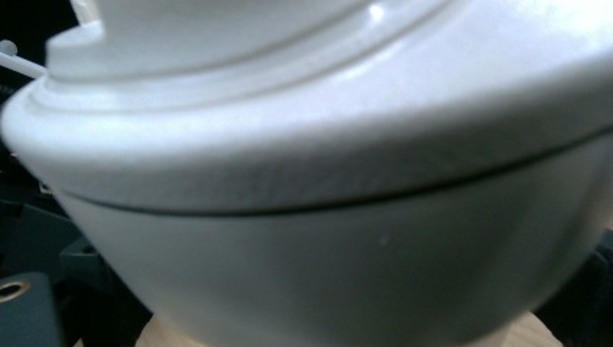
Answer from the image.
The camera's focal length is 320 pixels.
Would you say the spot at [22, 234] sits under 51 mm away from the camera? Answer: no
